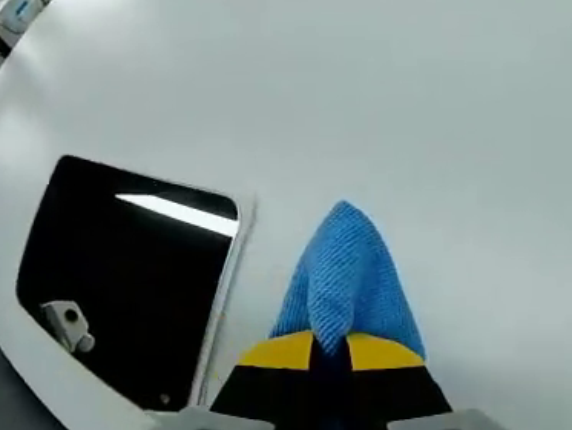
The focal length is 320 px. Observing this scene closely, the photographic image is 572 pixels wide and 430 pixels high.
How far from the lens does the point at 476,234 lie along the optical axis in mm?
157

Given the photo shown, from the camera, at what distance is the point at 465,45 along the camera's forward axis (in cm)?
19.5

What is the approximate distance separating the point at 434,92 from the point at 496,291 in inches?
5.24

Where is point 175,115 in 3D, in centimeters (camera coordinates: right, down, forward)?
(-8.7, -7.5, 23.1)

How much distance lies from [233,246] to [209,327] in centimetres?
5.0

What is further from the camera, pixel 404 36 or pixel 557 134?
pixel 404 36

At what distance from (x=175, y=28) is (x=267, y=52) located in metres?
0.126

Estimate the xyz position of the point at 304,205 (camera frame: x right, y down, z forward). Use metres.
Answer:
(0.011, -0.006, 0.185)

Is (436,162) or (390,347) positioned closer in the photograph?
(390,347)

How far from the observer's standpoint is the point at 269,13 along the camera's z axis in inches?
9.80

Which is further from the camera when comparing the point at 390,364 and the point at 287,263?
the point at 287,263

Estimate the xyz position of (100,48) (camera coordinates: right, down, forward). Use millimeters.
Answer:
(-233, -195, 307)

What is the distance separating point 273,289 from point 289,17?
0.221m

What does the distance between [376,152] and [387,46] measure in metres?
0.094

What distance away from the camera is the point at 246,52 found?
0.237 m

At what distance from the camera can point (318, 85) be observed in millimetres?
210

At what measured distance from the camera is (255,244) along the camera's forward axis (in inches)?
7.27

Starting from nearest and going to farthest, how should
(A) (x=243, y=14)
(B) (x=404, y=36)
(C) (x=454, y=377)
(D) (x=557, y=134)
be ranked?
(C) (x=454, y=377) → (D) (x=557, y=134) → (B) (x=404, y=36) → (A) (x=243, y=14)

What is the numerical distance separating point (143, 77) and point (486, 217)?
29.8cm

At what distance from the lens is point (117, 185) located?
0.727 ft

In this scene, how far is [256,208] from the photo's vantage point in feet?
0.627

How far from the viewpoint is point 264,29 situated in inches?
9.53

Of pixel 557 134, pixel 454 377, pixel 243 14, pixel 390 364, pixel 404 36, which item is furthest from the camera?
pixel 243 14
